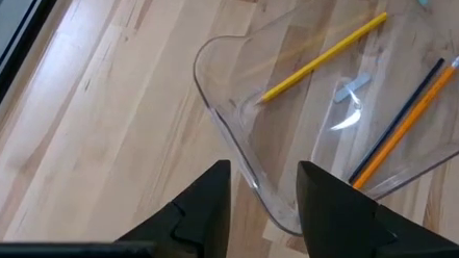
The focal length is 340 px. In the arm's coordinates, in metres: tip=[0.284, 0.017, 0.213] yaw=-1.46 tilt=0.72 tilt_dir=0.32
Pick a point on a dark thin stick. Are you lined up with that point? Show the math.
Dark thin stick: at (408, 105)
Spot straight below the gripper: (294, 221)
Offset right in the picture ≈ 0.120 m
Offset up in the picture ≈ 0.109 m
Picture right, in the arm's axes = (cos(yaw), sin(yaw)) = (cos(-1.46), sin(-1.46)) = (0.111, -0.994)
Picture up, in the arm's axes = (-sin(yaw), cos(yaw)) = (0.994, 0.111)
Move = offset right · picture right + offset up · picture up = 0.120 · (0.111, -0.994) + 0.109 · (0.994, 0.111) = (0.122, -0.107) m
Target = tip + move = (0.284, 0.017) + (0.122, -0.107) = (0.406, -0.090) m
Distance to move = √(0.122² + (-0.107)²) = 0.162 m
Lined up (within 0.02 m)? 0.162 ≥ 0.02, so no
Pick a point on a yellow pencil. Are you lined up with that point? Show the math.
Yellow pencil: at (380, 18)
Spot straight below the gripper: (294, 221)
Offset right in the picture ≈ 0.106 m
Offset up in the picture ≈ 0.209 m
Picture right, in the arm's axes = (cos(yaw), sin(yaw)) = (cos(-1.46), sin(-1.46)) = (0.111, -0.994)
Picture up, in the arm's axes = (-sin(yaw), cos(yaw)) = (0.994, 0.111)
Move = offset right · picture right + offset up · picture up = 0.106 · (0.111, -0.994) + 0.209 · (0.994, 0.111) = (0.220, -0.082) m
Target = tip + move = (0.284, 0.017) + (0.220, -0.082) = (0.504, -0.065) m
Distance to move = √(0.220² + (-0.082)²) = 0.235 m
Lined up (within 0.02 m)? 0.235 ≥ 0.02, so no
